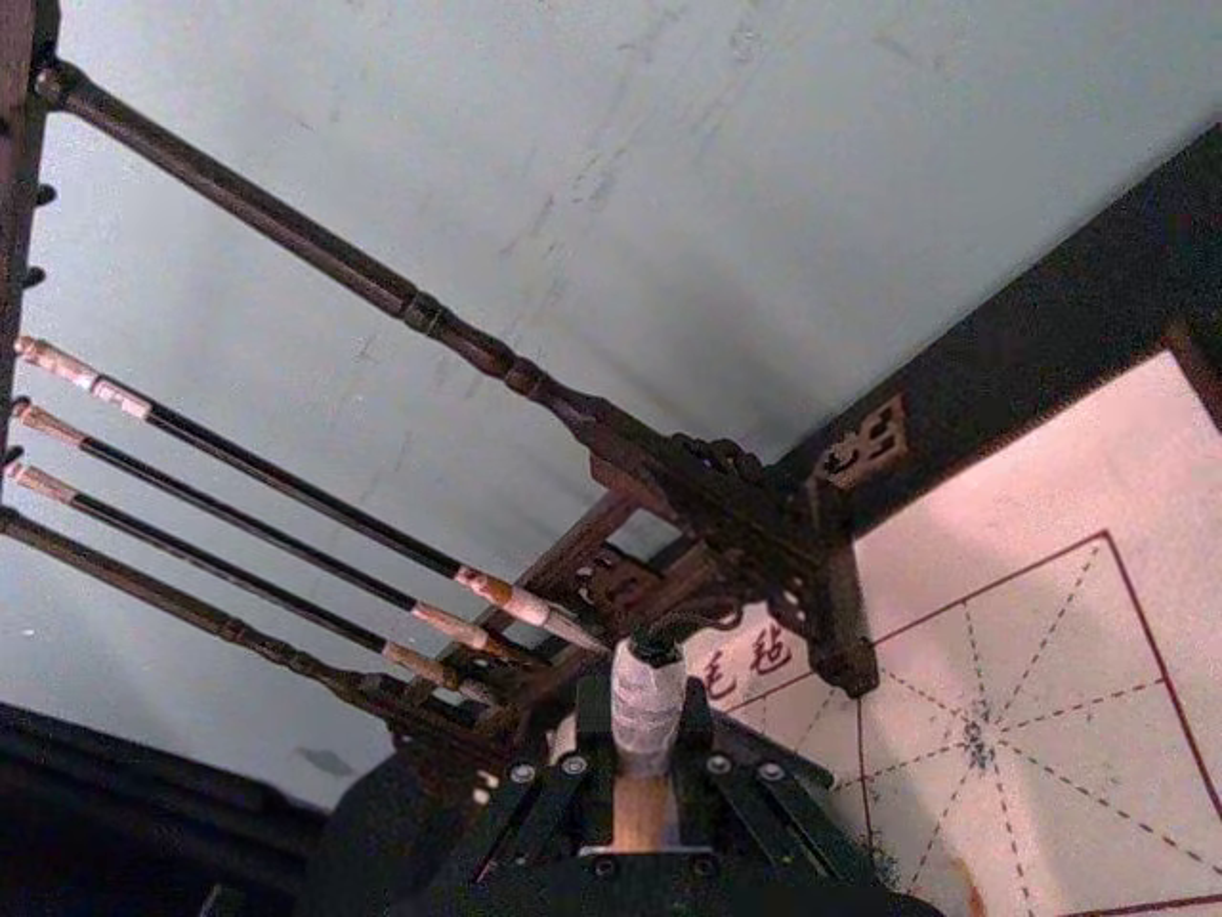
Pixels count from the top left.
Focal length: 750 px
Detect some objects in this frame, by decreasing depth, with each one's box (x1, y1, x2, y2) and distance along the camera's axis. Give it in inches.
black calligraphy brush: [15, 336, 607, 653], 13.0 in
white calligraphy felt mat: [687, 353, 1222, 917], 8.3 in

